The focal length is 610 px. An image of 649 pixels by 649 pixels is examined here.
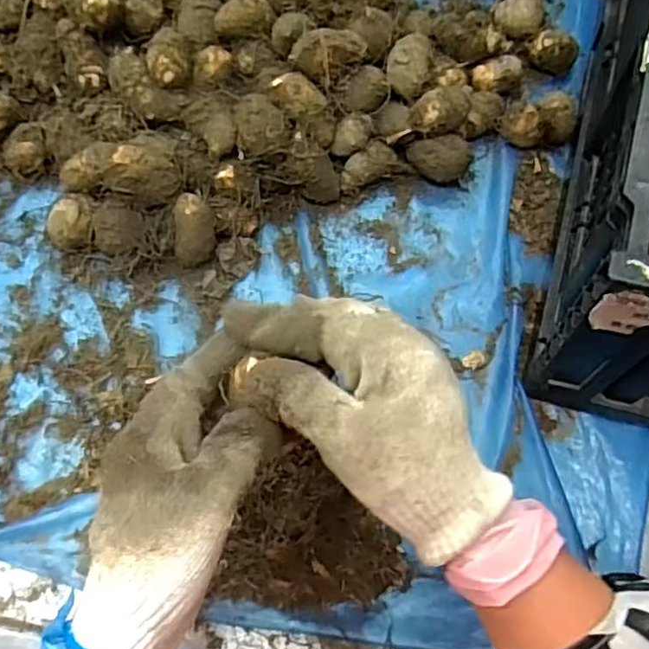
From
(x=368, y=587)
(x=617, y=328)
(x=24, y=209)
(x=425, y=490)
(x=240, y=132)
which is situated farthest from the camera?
(x=24, y=209)

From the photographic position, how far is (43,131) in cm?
49.0

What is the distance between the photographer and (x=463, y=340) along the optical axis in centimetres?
48.4

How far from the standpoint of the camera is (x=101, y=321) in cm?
48.5

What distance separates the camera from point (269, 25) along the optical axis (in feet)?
1.638

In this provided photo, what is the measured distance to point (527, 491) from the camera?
44.5cm

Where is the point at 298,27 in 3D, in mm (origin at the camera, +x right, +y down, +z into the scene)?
(-21, -232, 474)

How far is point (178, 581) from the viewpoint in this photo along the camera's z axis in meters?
0.266

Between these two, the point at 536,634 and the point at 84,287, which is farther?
the point at 84,287

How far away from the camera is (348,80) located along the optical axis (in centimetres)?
47.6

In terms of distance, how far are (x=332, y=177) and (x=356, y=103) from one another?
6.1 cm

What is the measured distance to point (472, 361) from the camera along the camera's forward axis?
0.476 metres

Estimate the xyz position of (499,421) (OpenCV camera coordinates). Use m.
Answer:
(0.131, 0.073, 0.454)

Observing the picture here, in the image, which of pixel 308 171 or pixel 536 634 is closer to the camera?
pixel 536 634

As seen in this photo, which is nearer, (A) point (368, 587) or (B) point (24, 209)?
(A) point (368, 587)

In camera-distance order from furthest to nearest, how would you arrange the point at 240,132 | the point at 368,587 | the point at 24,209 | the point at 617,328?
the point at 24,209
the point at 240,132
the point at 368,587
the point at 617,328

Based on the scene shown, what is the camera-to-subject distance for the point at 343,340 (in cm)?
27.8

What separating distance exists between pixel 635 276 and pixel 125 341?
0.365 m

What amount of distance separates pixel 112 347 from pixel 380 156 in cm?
26.6

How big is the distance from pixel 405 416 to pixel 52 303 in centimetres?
34.1

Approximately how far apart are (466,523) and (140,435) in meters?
0.156

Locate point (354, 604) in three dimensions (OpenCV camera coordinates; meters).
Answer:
(0.021, 0.194, 0.421)

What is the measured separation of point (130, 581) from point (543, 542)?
7.35 inches
